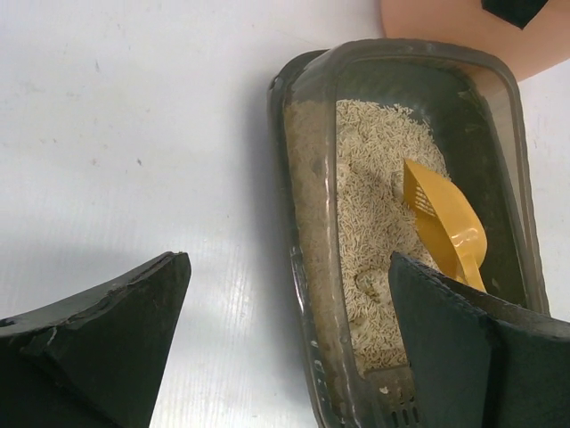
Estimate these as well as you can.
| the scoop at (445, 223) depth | 28.7 cm |
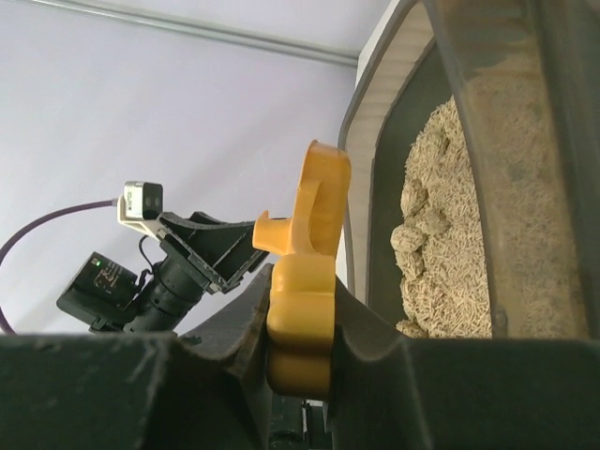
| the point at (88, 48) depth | 83.5 cm |
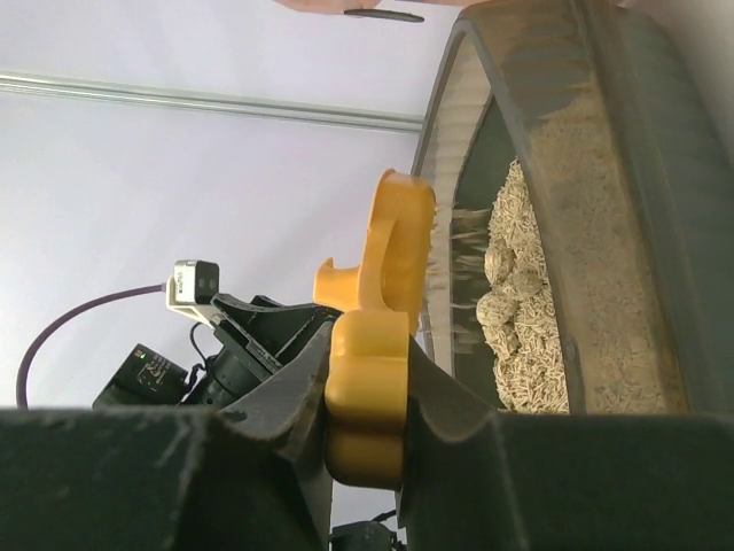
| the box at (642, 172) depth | 15.9 cm |
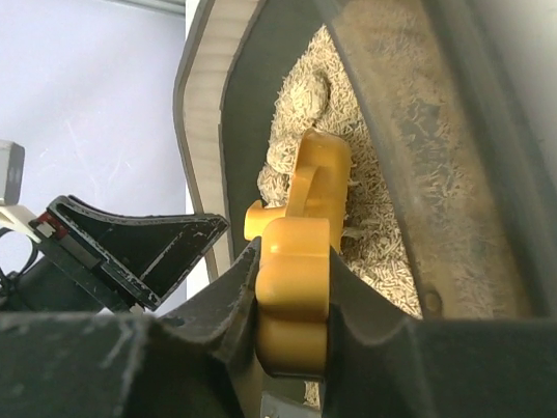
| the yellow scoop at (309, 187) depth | 20.4 cm |
